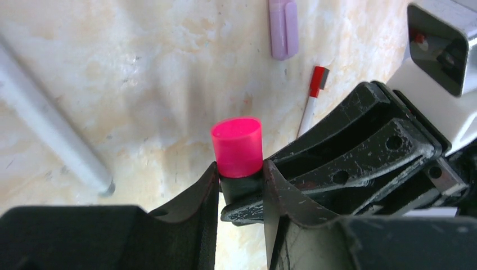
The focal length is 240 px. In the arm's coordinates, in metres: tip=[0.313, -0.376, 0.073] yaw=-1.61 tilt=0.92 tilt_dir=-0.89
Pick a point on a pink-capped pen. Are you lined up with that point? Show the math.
Pink-capped pen: at (237, 146)
Spot straight below the gripper: (193, 144)
Offset right in the picture ≈ -0.015 m, ignoring height (the point only appears right of the landing spot because of the viewpoint)
Offset up in the picture ≈ 0.020 m
Picture right, in the arm's axes = (cos(yaw), sin(yaw)) = (cos(-1.61), sin(-1.61)) = (-0.039, -0.999)
Picture up, in the arm's axes = (-sin(yaw), cos(yaw)) = (0.999, -0.039)
Move = offset right · picture right + offset up · picture up = -0.015 · (-0.039, -0.999) + 0.020 · (0.999, -0.039) = (0.021, 0.014) m
Target = tip + move = (0.313, -0.376) + (0.021, 0.014) = (0.334, -0.362) m
Length of the move = √(0.021² + 0.014²) = 0.025 m
Lined up (within 0.02 m)? 0.025 ≥ 0.02, so no
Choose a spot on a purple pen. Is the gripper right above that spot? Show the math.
Purple pen: at (283, 28)
Spot straight below the gripper: (193, 144)
Offset right in the picture ≈ 0.078 m
Offset up in the picture ≈ 0.086 m
Picture right, in the arm's axes = (cos(yaw), sin(yaw)) = (cos(-1.61), sin(-1.61)) = (-0.039, -0.999)
Picture up, in the arm's axes = (-sin(yaw), cos(yaw)) = (0.999, -0.039)
Move = offset right · picture right + offset up · picture up = 0.078 · (-0.039, -0.999) + 0.086 · (0.999, -0.039) = (0.083, -0.081) m
Target = tip + move = (0.313, -0.376) + (0.083, -0.081) = (0.396, -0.457) m
Length of the move = √(0.083² + (-0.081)²) = 0.116 m
Lined up (within 0.02 m)? 0.116 ≥ 0.02, so no
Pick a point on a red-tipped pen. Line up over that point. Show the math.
Red-tipped pen: at (310, 102)
Spot straight below the gripper: (193, 144)
Offset right in the picture ≈ 0.152 m
Offset up in the picture ≈ 0.014 m
Picture right, in the arm's axes = (cos(yaw), sin(yaw)) = (cos(-1.61), sin(-1.61)) = (-0.039, -0.999)
Picture up, in the arm's axes = (-sin(yaw), cos(yaw)) = (0.999, -0.039)
Move = offset right · picture right + offset up · picture up = 0.152 · (-0.039, -0.999) + 0.014 · (0.999, -0.039) = (0.008, -0.152) m
Target = tip + move = (0.313, -0.376) + (0.008, -0.152) = (0.321, -0.528) m
Length of the move = √(0.008² + (-0.152)²) = 0.152 m
Lined up before the move (within 0.02 m)? 0.152 ≥ 0.02, so no
